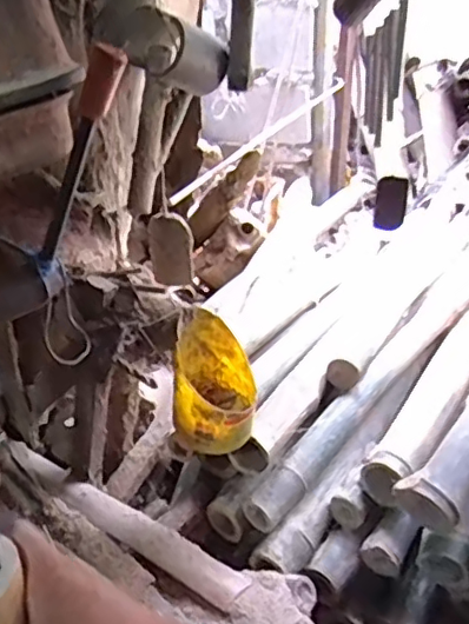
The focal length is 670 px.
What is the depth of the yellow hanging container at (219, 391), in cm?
75.7
